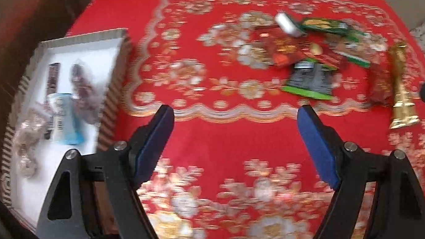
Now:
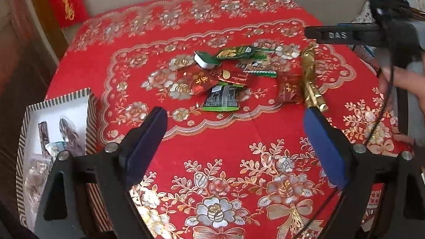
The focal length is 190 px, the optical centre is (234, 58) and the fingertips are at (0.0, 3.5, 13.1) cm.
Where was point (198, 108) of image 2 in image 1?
[277, 85]
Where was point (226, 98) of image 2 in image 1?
[319, 80]
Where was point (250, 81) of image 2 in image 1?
[342, 65]
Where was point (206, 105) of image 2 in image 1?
[290, 84]
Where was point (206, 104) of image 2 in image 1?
[291, 82]
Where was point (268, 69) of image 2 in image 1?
[360, 55]
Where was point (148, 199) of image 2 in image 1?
[180, 204]
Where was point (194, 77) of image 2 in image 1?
[277, 43]
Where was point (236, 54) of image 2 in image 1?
[330, 28]
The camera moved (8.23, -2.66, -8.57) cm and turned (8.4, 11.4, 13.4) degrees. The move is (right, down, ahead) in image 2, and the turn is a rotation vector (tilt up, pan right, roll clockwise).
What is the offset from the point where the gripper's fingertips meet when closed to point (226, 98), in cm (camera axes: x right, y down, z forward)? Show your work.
Match in image 1: (319, 80)
Lens distortion: too large to triangulate
Depth ≈ 32.1 cm
Right of the camera = (x − centre x) × depth / focal length = (226 − 234) × 32.1 / 190 = -1.4 cm
Down from the camera = (y − centre y) × depth / focal length = (98 − 58) × 32.1 / 190 = 6.8 cm
Offset = (right, down, depth) − fingertips = (-1.4, 6.8, 32.1) − (0.0, 3.5, 13.1) = (-1.4, 3.3, 19.0) cm
Between the fingers? no
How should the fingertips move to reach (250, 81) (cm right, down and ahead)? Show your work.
Match in image 1: (342, 65)
Lens distortion: too large to triangulate
Depth ≈ 37.3 cm
Right of the camera = (x − centre x) × depth / focal length = (250 − 234) × 37.3 / 190 = 3.1 cm
Down from the camera = (y − centre y) × depth / focal length = (81 − 58) × 37.3 / 190 = 4.5 cm
Offset = (right, down, depth) − fingertips = (3.1, 4.5, 37.3) − (0.0, 3.5, 13.1) = (3.1, 1.0, 24.2) cm
Between the fingers? no
